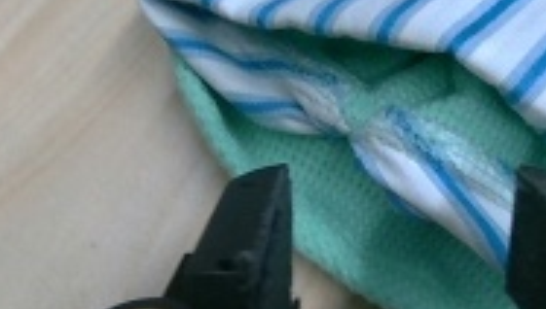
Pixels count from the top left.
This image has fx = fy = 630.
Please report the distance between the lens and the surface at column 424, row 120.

0.127 m

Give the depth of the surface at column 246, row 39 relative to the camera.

0.141 m

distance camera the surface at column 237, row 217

0.086 m

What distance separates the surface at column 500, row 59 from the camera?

0.119 m

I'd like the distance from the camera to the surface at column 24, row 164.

0.153 m

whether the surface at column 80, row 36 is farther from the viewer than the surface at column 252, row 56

yes

